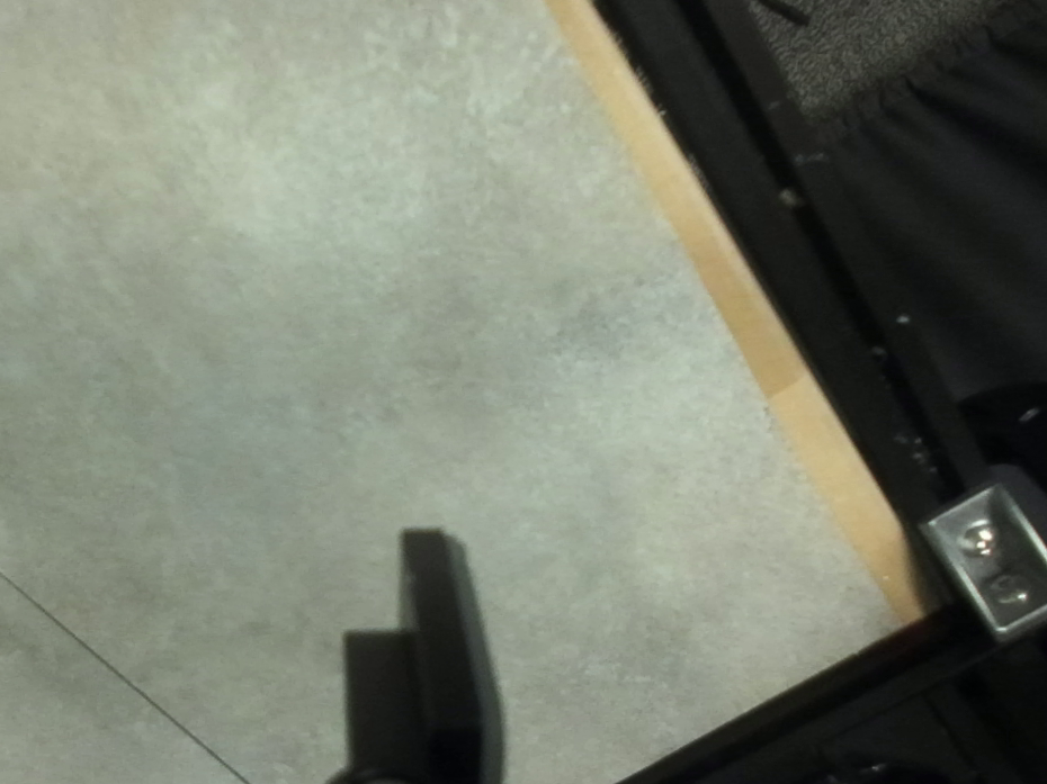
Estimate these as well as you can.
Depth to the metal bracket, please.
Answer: approx. 28.2cm
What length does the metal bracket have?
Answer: approx. 3.4cm
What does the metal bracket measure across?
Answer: approx. 2.1cm
